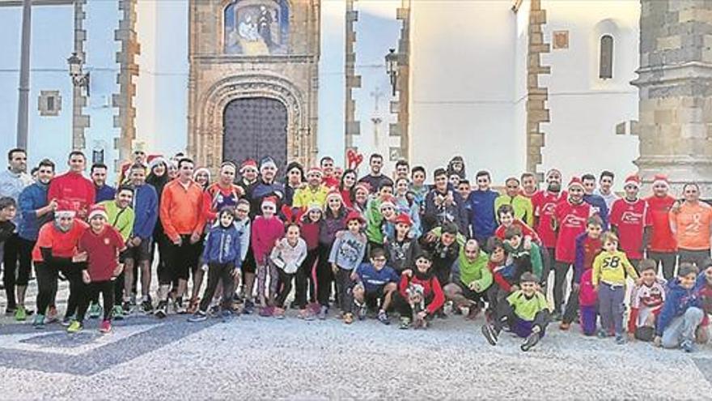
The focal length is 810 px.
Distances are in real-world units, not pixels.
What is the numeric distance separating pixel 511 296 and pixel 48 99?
12.2m

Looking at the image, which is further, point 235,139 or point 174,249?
point 235,139

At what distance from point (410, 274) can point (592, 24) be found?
8.75 m

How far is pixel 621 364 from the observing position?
5766 mm

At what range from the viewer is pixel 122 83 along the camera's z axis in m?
15.4

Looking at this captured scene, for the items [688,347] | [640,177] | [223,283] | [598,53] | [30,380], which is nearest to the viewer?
[30,380]

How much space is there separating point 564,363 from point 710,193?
4.46m

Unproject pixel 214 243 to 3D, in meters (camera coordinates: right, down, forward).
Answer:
(-1.27, 0.38, 7.24)

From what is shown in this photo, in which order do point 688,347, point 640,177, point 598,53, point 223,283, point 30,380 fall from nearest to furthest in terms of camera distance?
1. point 30,380
2. point 688,347
3. point 223,283
4. point 640,177
5. point 598,53

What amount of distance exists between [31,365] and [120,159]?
34.5 ft

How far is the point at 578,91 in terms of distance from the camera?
46.7 ft

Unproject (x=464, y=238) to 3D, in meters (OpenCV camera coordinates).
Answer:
(1.02, 0.36, 7.59)

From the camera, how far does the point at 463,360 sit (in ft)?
18.9

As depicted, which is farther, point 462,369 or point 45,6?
point 45,6

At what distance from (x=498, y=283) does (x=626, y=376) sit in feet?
5.49

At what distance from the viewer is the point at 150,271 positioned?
757cm

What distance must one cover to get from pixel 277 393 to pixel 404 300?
2.53m

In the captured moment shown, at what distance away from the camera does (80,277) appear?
264 inches

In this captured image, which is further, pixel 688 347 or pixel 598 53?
pixel 598 53

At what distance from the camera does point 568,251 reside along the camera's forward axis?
731cm

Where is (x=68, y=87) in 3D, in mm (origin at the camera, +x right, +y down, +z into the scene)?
(-5651, -2225, 15859)

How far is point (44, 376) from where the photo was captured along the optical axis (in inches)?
202

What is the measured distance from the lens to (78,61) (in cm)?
1535
